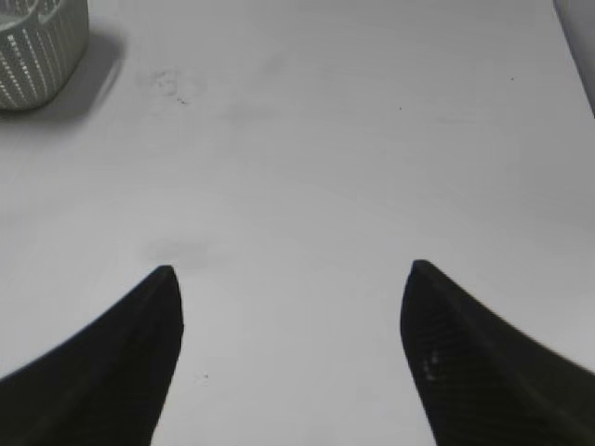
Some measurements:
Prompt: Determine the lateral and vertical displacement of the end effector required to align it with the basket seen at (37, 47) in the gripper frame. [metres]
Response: left 0.194 m and up 0.038 m

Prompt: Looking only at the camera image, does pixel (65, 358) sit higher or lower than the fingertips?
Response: lower

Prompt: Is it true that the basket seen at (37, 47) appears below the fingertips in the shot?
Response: no

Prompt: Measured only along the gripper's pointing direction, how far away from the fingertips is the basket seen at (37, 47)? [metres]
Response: 0.281 m

